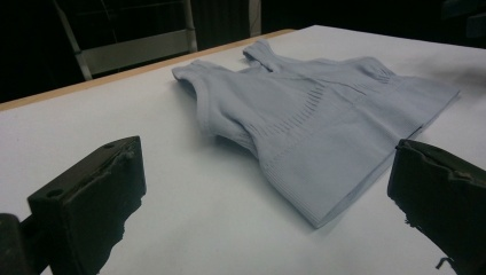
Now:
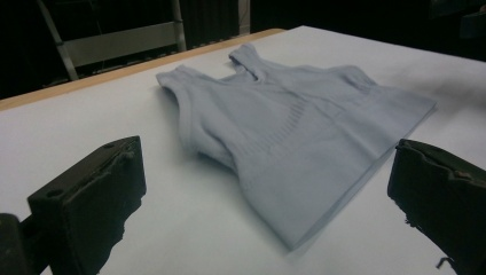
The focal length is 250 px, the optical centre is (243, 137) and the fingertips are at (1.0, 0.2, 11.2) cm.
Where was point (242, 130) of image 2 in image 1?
[260, 113]
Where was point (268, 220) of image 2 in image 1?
[291, 198]
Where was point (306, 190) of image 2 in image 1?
[328, 169]
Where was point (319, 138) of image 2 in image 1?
[339, 120]
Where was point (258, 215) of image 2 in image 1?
[279, 196]
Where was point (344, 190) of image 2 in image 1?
[368, 171]
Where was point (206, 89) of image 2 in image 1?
[223, 78]
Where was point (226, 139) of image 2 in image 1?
[244, 121]
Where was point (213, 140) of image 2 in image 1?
[232, 122]
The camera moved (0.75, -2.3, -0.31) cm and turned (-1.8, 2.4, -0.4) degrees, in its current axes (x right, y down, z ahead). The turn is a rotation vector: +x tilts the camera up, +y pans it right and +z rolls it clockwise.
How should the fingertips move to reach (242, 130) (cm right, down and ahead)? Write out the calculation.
Same point in image 1: (260, 113)
Lens distortion: small
Corrected for the turn = (260, 113) rotated by (1.8, -2.4, 0.4) degrees = (250, 105)
Disparity in y = 105 - 130 = -25 px
Pixels from centre = 105 - 137 = -32 px
Depth = (focal length * move down - pixels from centre * move ahead) / disparity = (250 * (-2.3) - (-32) * (-0.31)) / (-25) = (-575 - 9.92) / (-25) = -584.92 / (-25) = 23.4 cm
Right of the camera = (x - centre x) * depth / focal length = (242 - 243) * 23.4 / 250 = -0.1 cm
Down from the camera = (y - centre y) * depth / focal length = (130 - 137) * 23.4 / 250 = -0.7 cm
From the fingertips = (right, down, depth) - fingertips = (-0.1, -0.7, 23.4) - (1.0, 0.2, 11.2) = (-1.1, -0.9, 12.2) cm
If I closed now, would that point be between the fingertips? no
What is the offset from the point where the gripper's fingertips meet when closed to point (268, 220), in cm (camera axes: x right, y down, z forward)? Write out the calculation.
Same point in image 1: (291, 198)
Lens distortion: small
Corrected for the turn = (291, 198) rotated by (1.8, -2.4, 0.4) degrees = (280, 190)
Disparity in y = 190 - 220 = -30 px
Pixels from centre = 190 - 137 = 53 px
Depth = (focal length * move down - pixels from centre * move ahead) / disparity = (250 * (-2.3) - 53 * (-0.31)) / (-30) = (-575 - (-16.43)) / (-30) = -558.57 / (-30) = 18.6 cm
Right of the camera = (x - centre x) * depth / focal length = (268 - 243) * 18.6 / 250 = 1.9 cm
Down from the camera = (y - centre y) * depth / focal length = (220 - 137) * 18.6 / 250 = 6.2 cm
From the fingertips = (right, down, depth) - fingertips = (1.9, 6.2, 18.6) - (1.0, 0.2, 11.2) = (0.9, 6.0, 7.4) cm
If I closed now, would that point be between the fingertips? no
